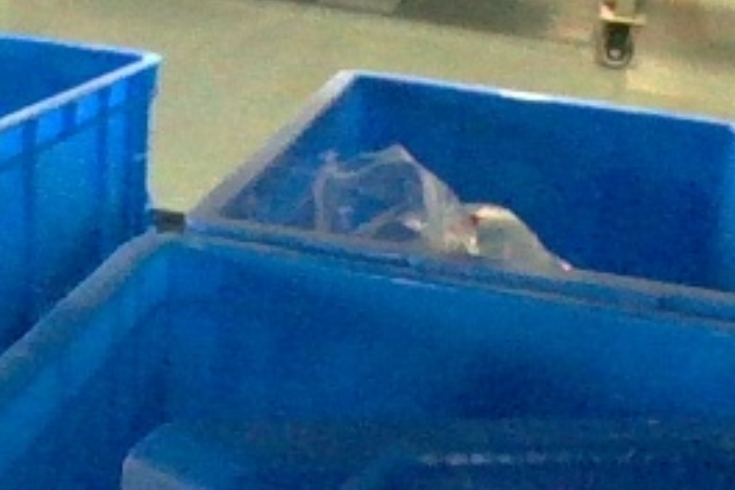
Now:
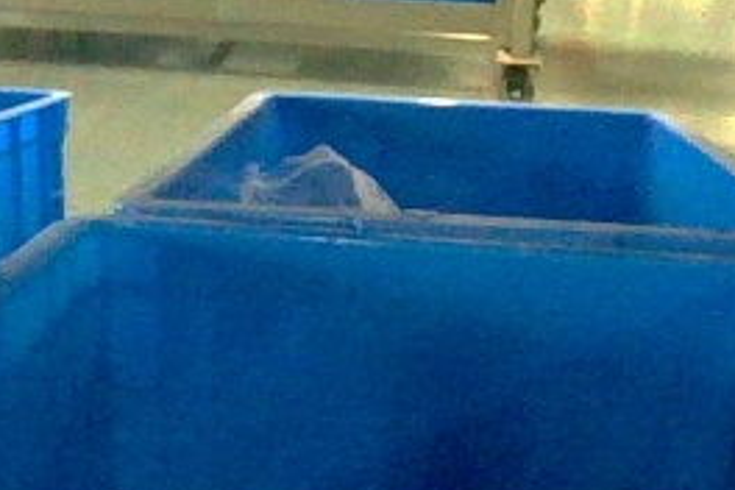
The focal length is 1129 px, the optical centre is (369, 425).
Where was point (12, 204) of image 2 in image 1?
[96, 173]
